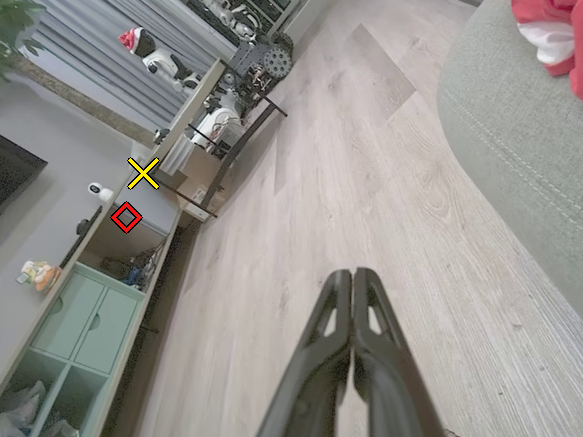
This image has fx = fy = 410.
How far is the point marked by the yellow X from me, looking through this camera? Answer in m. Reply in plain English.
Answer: It's roughly 2.50 m from the lens.
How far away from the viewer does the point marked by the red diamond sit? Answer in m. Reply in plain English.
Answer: Depth: 2.27 m.
